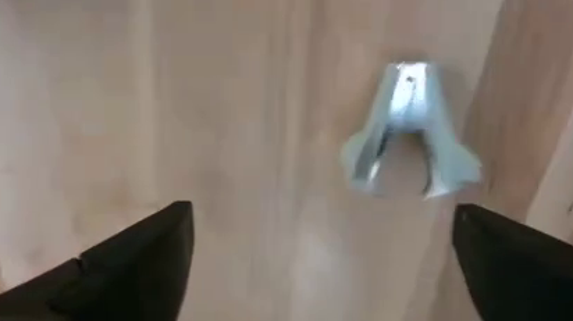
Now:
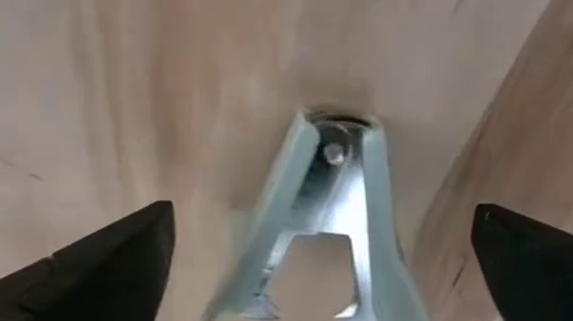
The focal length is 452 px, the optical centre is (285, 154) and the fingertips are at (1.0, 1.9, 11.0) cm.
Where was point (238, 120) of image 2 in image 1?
[352, 76]
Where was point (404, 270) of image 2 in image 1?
[460, 146]
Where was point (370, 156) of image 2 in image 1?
[429, 78]
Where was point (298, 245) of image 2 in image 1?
[392, 143]
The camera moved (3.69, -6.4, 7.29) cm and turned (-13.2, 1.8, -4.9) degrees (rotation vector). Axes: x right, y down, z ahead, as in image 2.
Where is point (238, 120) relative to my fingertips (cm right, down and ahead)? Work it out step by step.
Match in image 1: (352, 76)
Lens distortion: small
With the camera's turn undone = (352, 76) rotated by (13.2, -1.8, 4.9) degrees = (353, -31)
Disparity in y = -31 - 120 = -151 px
Pixels from centre = -31 - 154 = -185 px
Depth = (focal length * move down - pixels from centre * move ahead) / disparity = (452 * (-6.4) - (-185) * 7.29) / (-151) = (-2892.8 - (-1348.65)) / (-151) = -1544.15 / (-151) = 10.2 cm
Right of the camera = (x - centre x) * depth / focal length = (238 - 285) * 10.2 / 452 = -1.1 cm
Down from the camera = (y - centre y) * depth / focal length = (120 - 154) * 10.2 / 452 = -0.8 cm
Offset = (right, down, depth) - fingertips = (-1.1, -0.8, 10.2) - (1.0, 1.9, 11.0) = (-2.1, -2.7, -0.8) cm
Would closing now pinch that exact spot? no
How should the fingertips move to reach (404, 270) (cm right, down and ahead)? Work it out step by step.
Match in image 1: (460, 146)
Lens distortion: small
With the camera's turn undone = (460, 146) rotated by (13.2, -1.8, 4.9) degrees = (453, 55)
Disparity in y = 55 - 270 = -215 px
Pixels from centre = 55 - 154 = -99 px
Depth = (focal length * move down - pixels from centre * move ahead) / disparity = (452 * (-6.4) - (-99) * 7.29) / (-215) = (-2892.8 - (-721.71)) / (-215) = -2171.09 / (-215) = 10.1 cm
Right of the camera = (x - centre x) * depth / focal length = (404 - 285) * 10.1 / 452 = 2.7 cm
Down from the camera = (y - centre y) * depth / focal length = (270 - 154) * 10.1 / 452 = 2.6 cm
Offset = (right, down, depth) - fingertips = (2.7, 2.6, 10.1) - (1.0, 1.9, 11.0) = (1.7, 0.7, -0.9) cm
Would closing now pinch that exact spot? yes
